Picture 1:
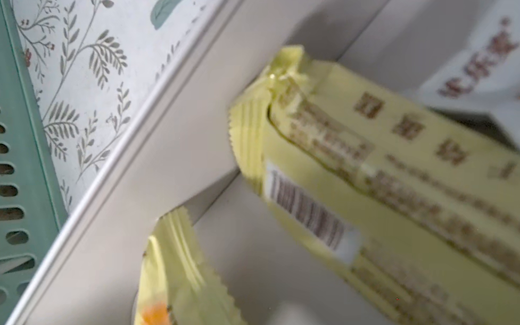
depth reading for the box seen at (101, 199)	9.2 centimeters.
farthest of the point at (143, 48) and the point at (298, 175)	The point at (143, 48).
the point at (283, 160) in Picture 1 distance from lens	8.3 centimeters.
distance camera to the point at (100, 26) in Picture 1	17.4 centimeters.
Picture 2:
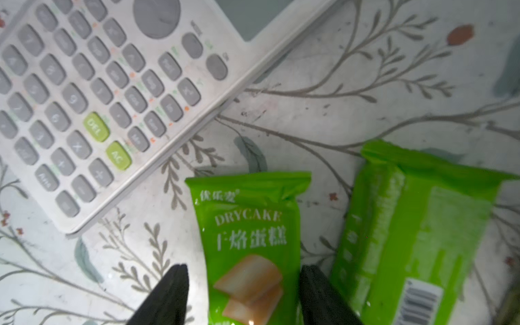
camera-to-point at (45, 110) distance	8.9 centimeters.
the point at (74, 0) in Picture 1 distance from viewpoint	18.6 centimeters.
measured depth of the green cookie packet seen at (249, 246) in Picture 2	9.5 centimeters.
